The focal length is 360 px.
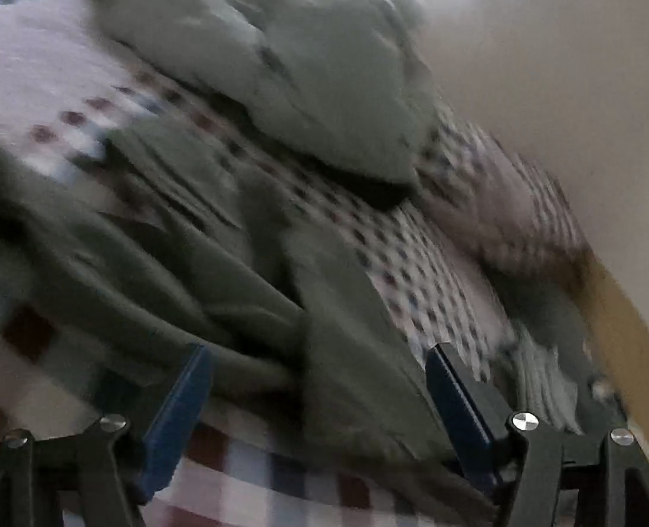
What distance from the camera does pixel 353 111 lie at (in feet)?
1.339

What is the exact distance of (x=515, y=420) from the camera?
0.074 m

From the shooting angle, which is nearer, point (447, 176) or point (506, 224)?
point (447, 176)

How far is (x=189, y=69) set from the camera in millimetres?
383

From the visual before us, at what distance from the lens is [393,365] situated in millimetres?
221

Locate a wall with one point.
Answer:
(618, 82)

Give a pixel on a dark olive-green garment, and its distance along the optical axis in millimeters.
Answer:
[182,253], 179 millimeters

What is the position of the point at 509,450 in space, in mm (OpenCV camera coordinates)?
(44, 44, 70)

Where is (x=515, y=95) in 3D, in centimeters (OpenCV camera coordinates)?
(74.0, -63.9, 115.4)

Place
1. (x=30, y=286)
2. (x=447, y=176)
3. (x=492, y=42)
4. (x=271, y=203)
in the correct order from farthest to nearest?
(x=492, y=42), (x=447, y=176), (x=271, y=203), (x=30, y=286)

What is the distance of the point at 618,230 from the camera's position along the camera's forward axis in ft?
3.783

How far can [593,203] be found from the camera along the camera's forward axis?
1.324 meters

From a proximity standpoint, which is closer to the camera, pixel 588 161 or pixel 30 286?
pixel 30 286

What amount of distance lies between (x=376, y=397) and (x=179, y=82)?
1.427 feet

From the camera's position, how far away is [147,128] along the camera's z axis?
232 millimetres

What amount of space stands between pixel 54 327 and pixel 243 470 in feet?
0.384

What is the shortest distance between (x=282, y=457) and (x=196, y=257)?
12.1 centimetres

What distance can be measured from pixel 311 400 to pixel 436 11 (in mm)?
1296

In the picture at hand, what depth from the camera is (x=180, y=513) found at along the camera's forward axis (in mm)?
123
